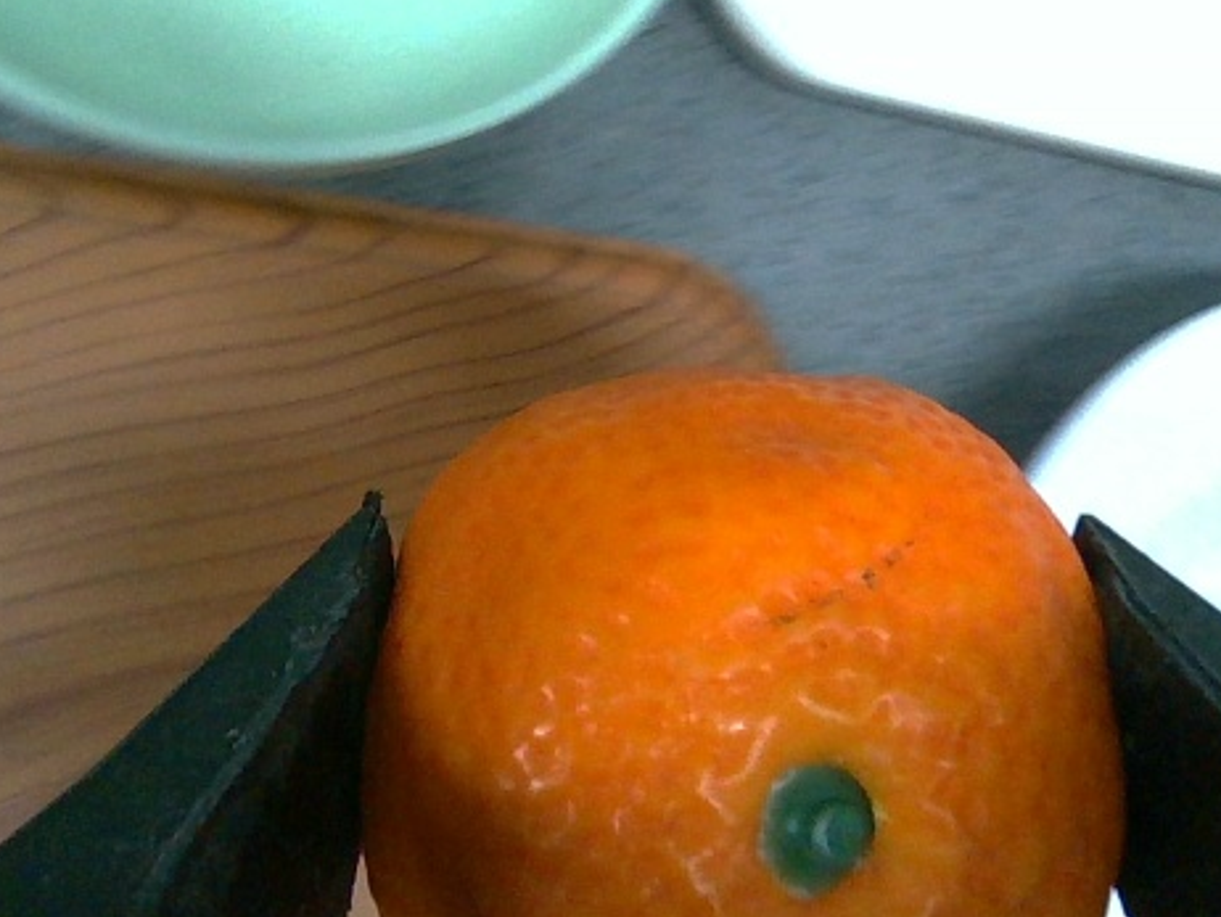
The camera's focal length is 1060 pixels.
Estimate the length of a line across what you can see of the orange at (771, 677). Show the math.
True size ≈ 5.9 cm
Opposite edges: (376, 677), (1106, 677)
Size in pixels = 1106 − 376 = 730 px
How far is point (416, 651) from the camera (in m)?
0.083
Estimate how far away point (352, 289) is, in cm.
17.5
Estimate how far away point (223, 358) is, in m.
0.168
